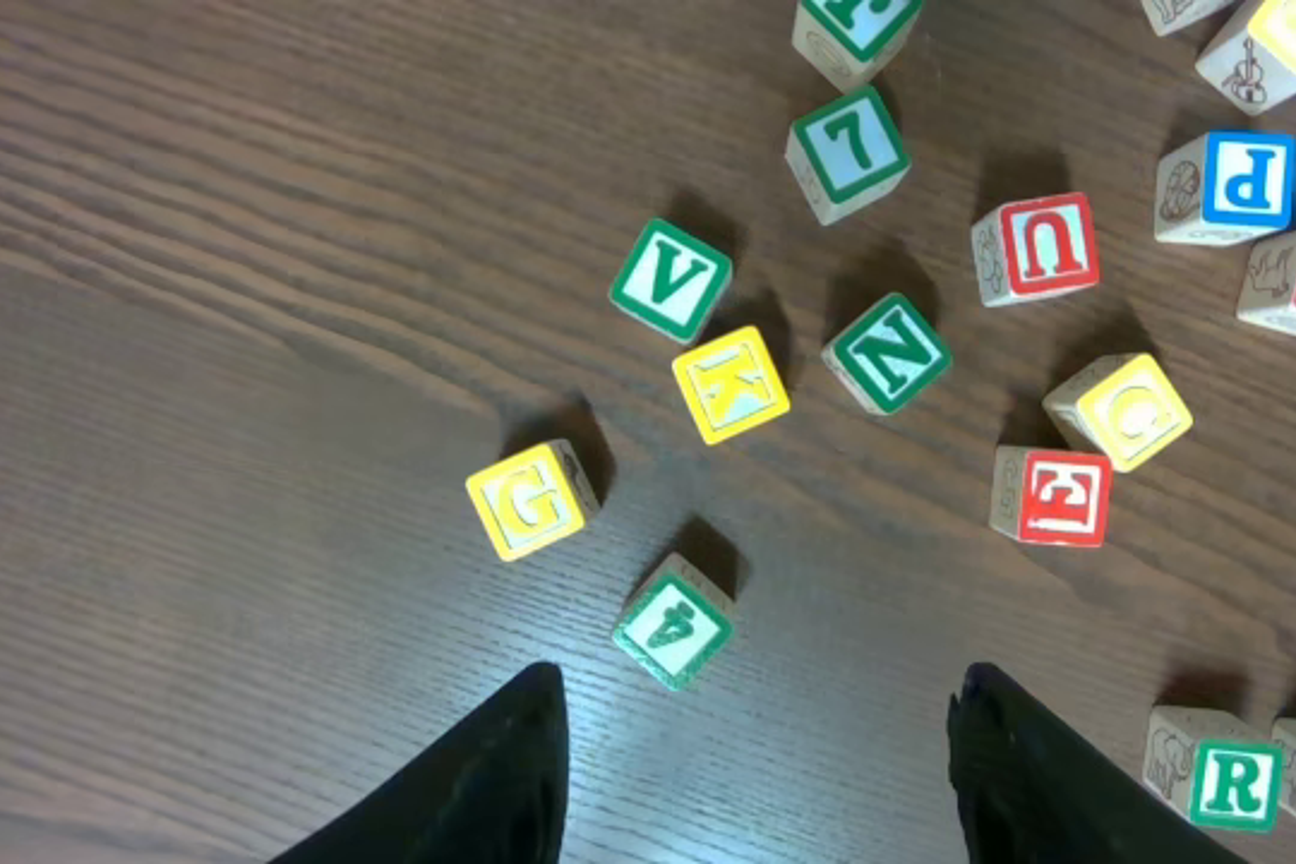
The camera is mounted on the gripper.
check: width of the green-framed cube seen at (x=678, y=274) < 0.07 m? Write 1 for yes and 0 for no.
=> 1
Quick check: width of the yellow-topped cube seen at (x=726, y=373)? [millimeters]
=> 31
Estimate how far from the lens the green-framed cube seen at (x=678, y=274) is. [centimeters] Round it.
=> 25
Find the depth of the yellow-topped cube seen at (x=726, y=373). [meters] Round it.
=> 0.25
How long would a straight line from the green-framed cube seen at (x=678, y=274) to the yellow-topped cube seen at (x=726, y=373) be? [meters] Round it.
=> 0.03
